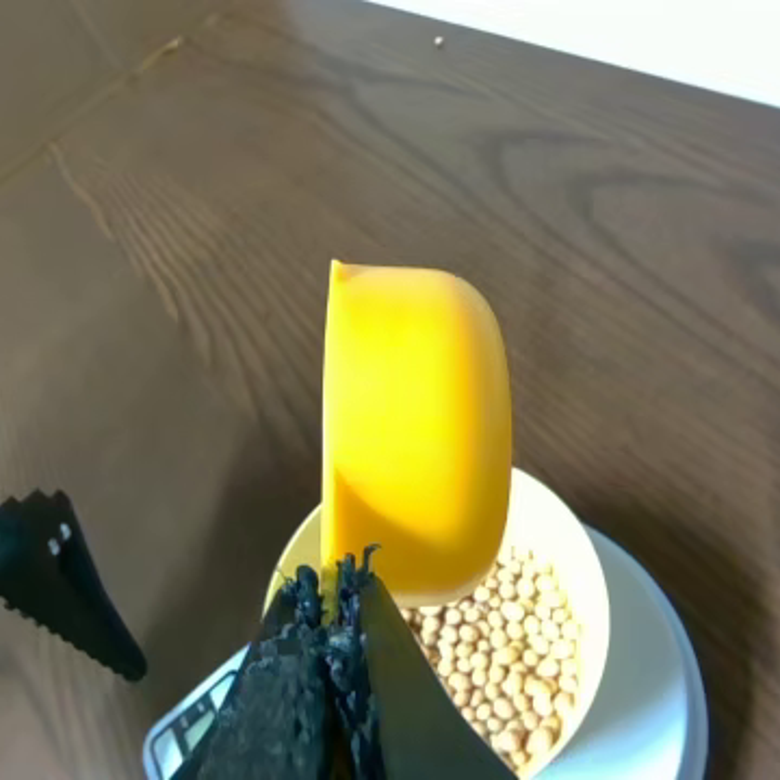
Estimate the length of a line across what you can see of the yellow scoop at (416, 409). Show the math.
Real span ≈ 5.6 cm
Edges: (414, 605), (419, 269)
Apparent span = √((419 − 414)² + (605 − 269)²) = 336 px
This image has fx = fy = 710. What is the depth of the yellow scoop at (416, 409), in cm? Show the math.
Depth = focal length × real span / apparent span = 710 × 5.6 / 336 = 11.8 cm
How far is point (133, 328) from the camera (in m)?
0.541
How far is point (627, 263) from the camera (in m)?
0.385
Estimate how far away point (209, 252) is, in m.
0.559
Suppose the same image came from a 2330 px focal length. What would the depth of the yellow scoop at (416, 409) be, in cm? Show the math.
Depth = focal length × real span / apparent span = 2330 × 5.6 / 336 = 38.8 cm
